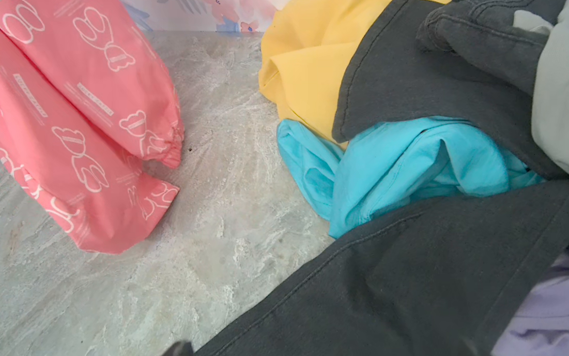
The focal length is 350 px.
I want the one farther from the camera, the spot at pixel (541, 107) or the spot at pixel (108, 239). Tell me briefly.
The spot at pixel (108, 239), by depth.
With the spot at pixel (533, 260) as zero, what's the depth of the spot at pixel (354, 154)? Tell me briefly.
The gap is 4.4 in.
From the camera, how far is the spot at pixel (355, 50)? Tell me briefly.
About 14.8 in.
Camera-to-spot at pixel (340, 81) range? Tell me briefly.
It's about 14.8 in away.
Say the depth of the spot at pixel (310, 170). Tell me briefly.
15.4 in, roughly.
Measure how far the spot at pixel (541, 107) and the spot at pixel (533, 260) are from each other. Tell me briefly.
My estimate is 3.8 in.
